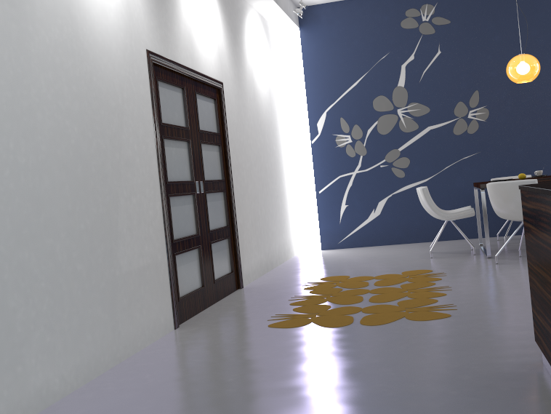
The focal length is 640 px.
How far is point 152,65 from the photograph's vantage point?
4.76 metres

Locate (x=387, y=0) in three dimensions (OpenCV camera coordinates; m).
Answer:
(1.56, -2.87, 8.87)

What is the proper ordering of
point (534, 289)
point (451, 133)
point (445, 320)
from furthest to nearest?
point (451, 133) → point (445, 320) → point (534, 289)

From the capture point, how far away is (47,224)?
10.9ft

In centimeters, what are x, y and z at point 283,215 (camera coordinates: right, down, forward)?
(10, 11, 846)

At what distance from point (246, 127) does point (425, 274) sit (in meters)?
2.54

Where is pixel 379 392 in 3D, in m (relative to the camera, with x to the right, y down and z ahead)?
(0.47, 0.83, 2.90)

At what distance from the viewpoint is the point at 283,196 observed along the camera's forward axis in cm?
856

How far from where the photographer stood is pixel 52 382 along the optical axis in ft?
10.7

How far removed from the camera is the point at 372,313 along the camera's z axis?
15.1 ft

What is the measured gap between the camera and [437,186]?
8.84 meters

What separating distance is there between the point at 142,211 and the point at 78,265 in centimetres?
91

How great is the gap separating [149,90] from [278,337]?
6.56ft

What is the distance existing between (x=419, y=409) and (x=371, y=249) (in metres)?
6.18

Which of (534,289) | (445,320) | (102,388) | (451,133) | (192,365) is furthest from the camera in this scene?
(451,133)

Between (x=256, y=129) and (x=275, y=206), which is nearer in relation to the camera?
(x=256, y=129)

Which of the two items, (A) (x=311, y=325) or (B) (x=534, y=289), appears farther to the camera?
(A) (x=311, y=325)

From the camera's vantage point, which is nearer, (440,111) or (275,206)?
(275,206)

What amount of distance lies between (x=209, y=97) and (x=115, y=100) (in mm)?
1963

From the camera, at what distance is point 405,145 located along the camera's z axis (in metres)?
8.92

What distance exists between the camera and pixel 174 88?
17.3 feet

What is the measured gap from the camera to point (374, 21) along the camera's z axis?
29.3 ft

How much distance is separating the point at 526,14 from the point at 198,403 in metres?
7.43
